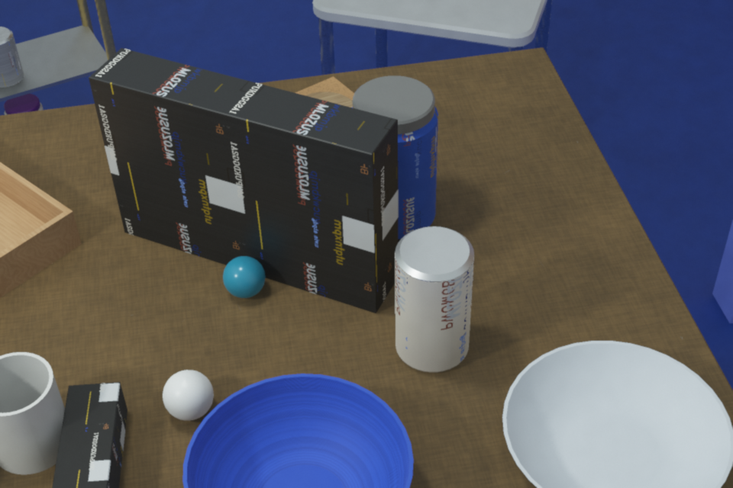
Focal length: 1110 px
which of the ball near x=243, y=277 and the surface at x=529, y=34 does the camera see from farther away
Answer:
The surface at x=529, y=34
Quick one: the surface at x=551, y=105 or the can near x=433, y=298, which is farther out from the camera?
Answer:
The surface at x=551, y=105
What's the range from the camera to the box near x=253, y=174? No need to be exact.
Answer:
0.99 m
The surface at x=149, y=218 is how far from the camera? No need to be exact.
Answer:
1.09 m
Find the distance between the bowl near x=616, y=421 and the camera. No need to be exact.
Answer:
0.93 m
